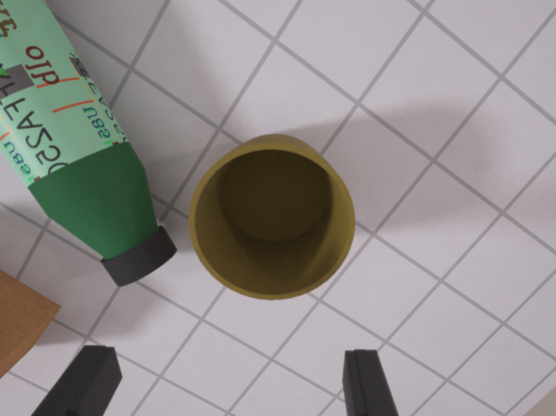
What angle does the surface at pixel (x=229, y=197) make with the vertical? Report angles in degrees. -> Roughly 90 degrees
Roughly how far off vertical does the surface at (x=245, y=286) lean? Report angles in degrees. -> Roughly 2 degrees
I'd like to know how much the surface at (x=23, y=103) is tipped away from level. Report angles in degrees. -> Roughly 18 degrees
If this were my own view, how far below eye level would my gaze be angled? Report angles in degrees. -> Roughly 73 degrees
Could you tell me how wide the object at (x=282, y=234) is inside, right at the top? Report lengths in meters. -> Roughly 0.055 meters
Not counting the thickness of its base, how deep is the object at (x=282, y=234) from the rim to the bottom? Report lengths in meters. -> Roughly 0.051 meters
